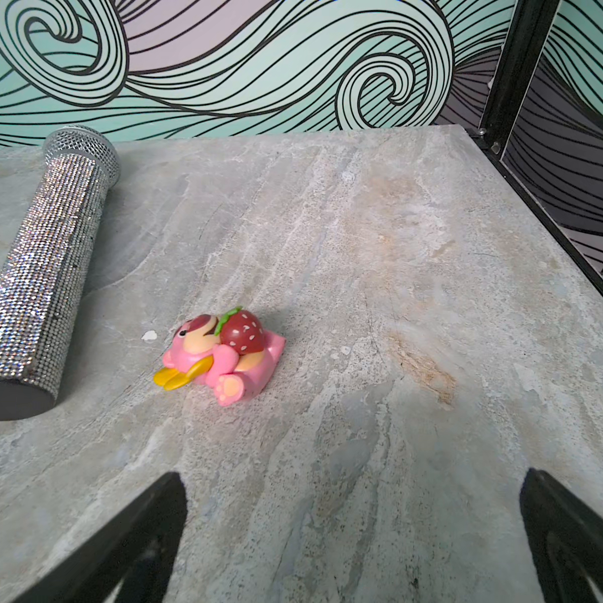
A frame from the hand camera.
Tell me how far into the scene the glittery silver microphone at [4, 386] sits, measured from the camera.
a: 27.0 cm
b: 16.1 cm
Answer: b: 16.1 cm
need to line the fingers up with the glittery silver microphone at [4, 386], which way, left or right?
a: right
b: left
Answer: b: left
